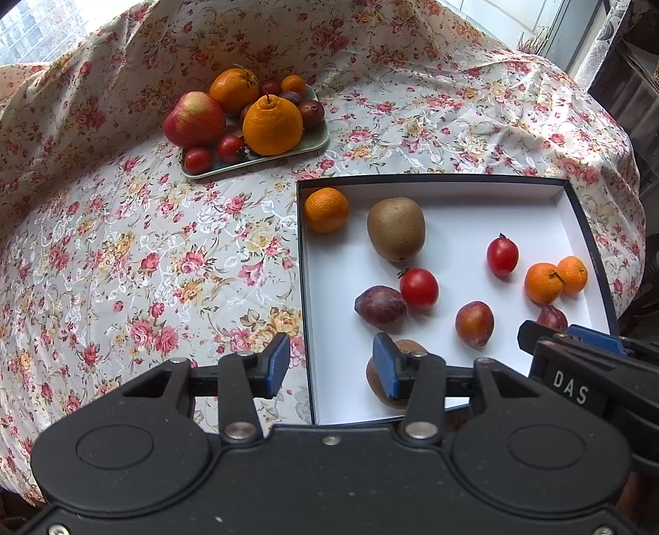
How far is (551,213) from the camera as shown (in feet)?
1.017

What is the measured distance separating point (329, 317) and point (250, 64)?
357 mm

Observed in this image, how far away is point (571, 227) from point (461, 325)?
0.212 m

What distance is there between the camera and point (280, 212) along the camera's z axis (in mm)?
313

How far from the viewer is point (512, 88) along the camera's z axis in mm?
385

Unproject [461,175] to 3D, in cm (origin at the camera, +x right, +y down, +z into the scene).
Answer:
(13.0, -9.3, 28.1)

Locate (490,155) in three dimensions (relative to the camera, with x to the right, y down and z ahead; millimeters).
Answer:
(205, -146, 341)

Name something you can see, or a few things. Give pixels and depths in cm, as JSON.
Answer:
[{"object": "kiwi", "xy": [396, 229], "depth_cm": 25.5}, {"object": "flowered cloth", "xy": [144, 255], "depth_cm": 29.6}, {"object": "pale green tray", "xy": [317, 142], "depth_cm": 34.9}, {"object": "apple", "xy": [194, 119], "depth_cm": 29.3}]

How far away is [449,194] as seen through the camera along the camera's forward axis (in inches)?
12.00

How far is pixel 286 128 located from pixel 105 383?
1.104ft

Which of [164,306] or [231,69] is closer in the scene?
[164,306]

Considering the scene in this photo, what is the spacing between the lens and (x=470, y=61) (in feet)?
1.383

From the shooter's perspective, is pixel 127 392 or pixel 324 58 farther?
pixel 324 58

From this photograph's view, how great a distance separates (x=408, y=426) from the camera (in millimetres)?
62

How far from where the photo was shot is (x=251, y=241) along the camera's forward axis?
0.985 feet

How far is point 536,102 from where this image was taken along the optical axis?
14.33 inches

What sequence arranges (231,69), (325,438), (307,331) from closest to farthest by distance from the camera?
(325,438) < (307,331) < (231,69)

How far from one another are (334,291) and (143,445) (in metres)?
0.234
